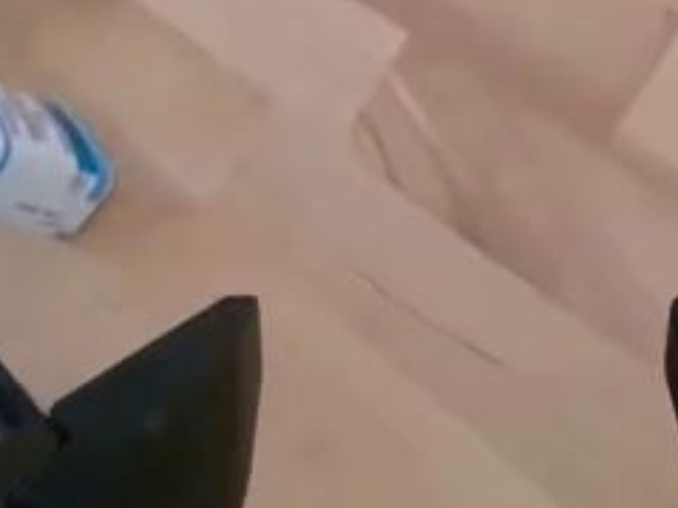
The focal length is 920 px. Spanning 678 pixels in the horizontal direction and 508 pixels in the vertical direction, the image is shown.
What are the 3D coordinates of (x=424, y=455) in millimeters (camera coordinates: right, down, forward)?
(26, 61, 285)

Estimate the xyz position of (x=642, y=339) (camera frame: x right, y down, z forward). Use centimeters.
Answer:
(8.5, 2.4, 25.7)

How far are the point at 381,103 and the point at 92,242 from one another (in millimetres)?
133

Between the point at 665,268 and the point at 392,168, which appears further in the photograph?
the point at 392,168

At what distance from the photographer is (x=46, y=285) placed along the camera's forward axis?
0.375 meters

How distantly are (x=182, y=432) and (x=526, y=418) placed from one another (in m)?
0.206

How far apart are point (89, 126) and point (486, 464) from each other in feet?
0.690

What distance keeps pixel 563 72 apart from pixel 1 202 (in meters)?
0.199

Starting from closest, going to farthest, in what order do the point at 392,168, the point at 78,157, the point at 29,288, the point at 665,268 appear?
the point at 665,268, the point at 392,168, the point at 78,157, the point at 29,288

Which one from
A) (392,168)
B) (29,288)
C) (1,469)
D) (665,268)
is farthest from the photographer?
(29,288)

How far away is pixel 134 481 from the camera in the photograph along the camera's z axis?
0.227ft

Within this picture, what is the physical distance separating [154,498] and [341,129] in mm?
251

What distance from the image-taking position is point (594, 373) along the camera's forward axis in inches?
10.32

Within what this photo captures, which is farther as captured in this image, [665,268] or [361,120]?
[361,120]

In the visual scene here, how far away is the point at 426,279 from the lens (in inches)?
11.53

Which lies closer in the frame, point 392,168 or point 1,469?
point 1,469

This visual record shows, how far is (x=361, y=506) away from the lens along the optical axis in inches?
11.52

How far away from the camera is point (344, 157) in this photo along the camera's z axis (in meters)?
0.315

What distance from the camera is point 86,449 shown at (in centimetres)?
7.0

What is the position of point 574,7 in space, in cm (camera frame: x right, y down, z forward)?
(7.4, -7.8, 28.0)

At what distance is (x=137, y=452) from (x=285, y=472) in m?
0.244

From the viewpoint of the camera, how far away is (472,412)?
0.279m

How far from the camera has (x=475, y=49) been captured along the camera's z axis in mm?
295
